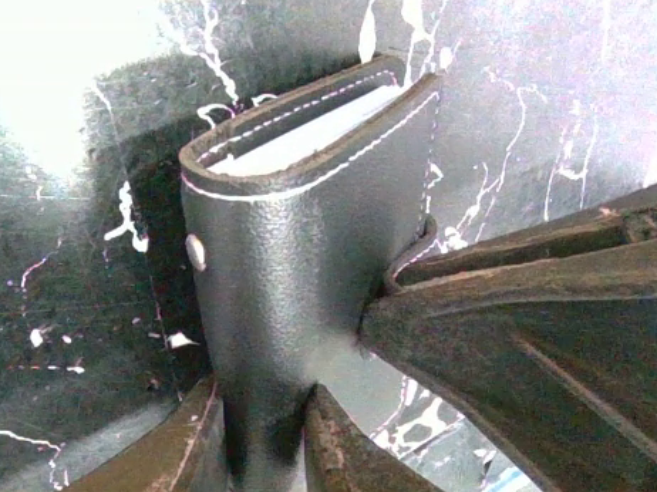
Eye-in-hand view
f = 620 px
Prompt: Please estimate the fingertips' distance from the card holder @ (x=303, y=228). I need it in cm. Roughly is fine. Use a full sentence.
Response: From the fingertips, the distance to the card holder comes to 5 cm.

